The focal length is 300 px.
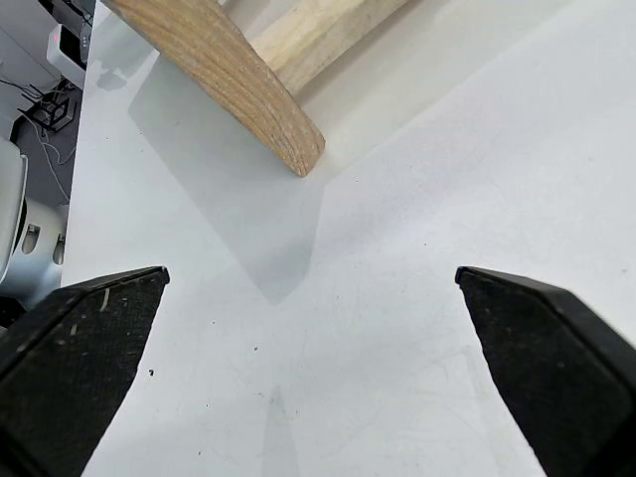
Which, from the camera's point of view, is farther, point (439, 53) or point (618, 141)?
point (439, 53)

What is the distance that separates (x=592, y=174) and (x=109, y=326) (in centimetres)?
16.9

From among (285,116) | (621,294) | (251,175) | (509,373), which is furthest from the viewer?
(251,175)

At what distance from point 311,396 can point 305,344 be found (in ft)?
0.07

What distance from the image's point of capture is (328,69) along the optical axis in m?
0.19

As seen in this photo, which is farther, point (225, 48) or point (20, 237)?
point (20, 237)

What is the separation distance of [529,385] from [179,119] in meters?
0.28

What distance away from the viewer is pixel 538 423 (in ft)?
0.21

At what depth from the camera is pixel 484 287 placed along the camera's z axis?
0.08m

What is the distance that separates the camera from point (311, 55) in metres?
0.17

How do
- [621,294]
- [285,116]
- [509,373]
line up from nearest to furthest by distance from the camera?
1. [509,373]
2. [621,294]
3. [285,116]

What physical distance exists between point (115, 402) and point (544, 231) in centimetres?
15.1

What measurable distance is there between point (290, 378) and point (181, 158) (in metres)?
0.18

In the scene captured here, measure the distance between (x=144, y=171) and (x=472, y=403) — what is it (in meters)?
0.27

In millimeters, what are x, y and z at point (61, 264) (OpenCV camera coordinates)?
(-220, 6, 263)

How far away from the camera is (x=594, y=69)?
126 millimetres

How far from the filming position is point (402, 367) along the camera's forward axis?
0.408 feet

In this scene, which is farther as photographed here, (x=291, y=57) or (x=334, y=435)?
(x=291, y=57)

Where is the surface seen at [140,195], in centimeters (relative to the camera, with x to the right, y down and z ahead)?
(-13.7, -4.9, 23.9)

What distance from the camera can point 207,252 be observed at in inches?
7.48

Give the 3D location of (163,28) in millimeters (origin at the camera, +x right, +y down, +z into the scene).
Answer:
(-54, -82, 107)

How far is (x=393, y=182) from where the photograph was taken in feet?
0.49

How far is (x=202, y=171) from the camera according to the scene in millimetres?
215
